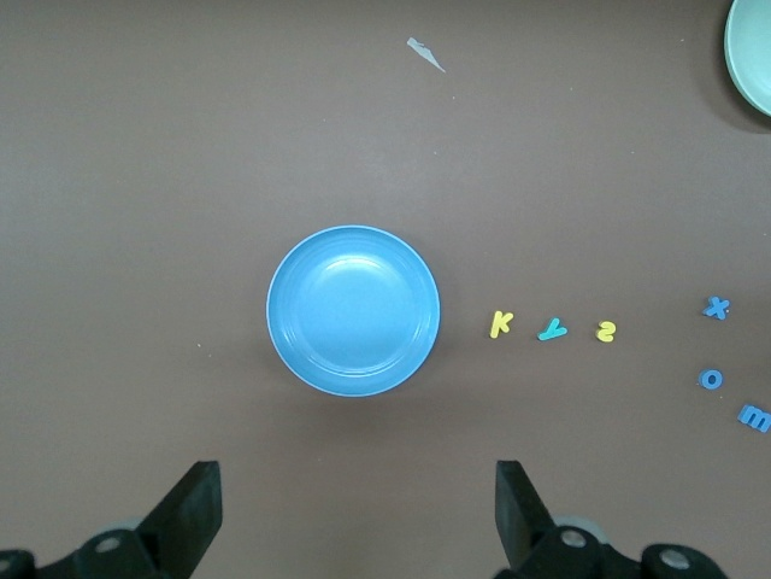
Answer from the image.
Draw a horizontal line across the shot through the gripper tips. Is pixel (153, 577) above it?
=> No
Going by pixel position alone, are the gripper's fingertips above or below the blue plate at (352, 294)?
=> Below
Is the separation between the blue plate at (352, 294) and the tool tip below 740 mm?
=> Yes
